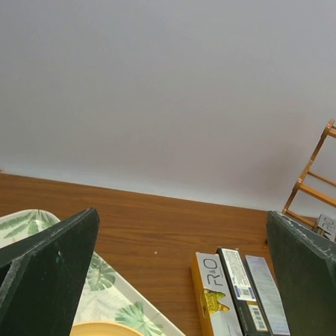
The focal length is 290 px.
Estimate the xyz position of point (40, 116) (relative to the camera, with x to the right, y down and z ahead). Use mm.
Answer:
(-281, -115, 674)

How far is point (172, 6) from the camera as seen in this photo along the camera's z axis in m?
0.59

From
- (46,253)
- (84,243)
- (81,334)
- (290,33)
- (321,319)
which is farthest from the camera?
(290,33)

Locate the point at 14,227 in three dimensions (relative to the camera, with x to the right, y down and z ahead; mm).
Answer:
(-273, 106, 546)

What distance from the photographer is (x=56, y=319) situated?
0.354 ft

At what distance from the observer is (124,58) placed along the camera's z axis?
2.068ft

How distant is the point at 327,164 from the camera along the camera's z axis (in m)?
0.82

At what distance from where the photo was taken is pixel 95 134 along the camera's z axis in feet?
2.32

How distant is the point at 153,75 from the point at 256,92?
9.86 inches

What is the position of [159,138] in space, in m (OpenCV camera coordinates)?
(-0.018, -0.073, 0.726)

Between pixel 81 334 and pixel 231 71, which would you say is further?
pixel 231 71

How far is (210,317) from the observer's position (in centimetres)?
42.8

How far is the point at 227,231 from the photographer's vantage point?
2.299 feet

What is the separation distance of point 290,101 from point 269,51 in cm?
14.2

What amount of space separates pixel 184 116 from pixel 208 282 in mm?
385

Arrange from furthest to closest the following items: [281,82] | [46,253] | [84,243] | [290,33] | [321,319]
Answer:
1. [281,82]
2. [290,33]
3. [84,243]
4. [46,253]
5. [321,319]

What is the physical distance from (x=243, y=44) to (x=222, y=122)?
187mm

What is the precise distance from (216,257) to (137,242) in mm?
160

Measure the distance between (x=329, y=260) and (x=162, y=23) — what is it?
0.62 metres

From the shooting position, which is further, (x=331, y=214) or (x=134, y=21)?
(x=331, y=214)

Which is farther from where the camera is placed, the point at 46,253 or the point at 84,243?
the point at 84,243

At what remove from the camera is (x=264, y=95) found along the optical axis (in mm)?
697

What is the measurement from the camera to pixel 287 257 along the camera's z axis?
11.0 centimetres
